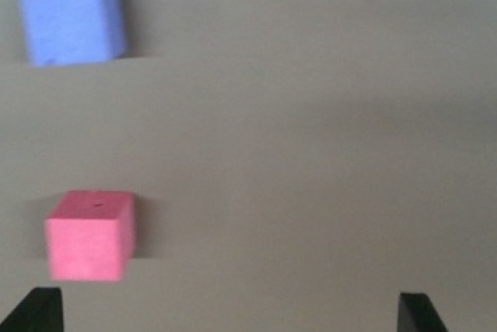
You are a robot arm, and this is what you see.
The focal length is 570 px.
Plotting raw top-origin pixel (x, y) centers on a standard y-up chart, which point sits nearer the chart's bottom, the blue-purple cube at (75, 25) or the pinkish-red cube at (91, 228)?
Answer: the blue-purple cube
After mirroring the image left-to-right, which would appear higher, the pinkish-red cube at (91, 228) or the blue-purple cube at (75, 25)?
Answer: the blue-purple cube
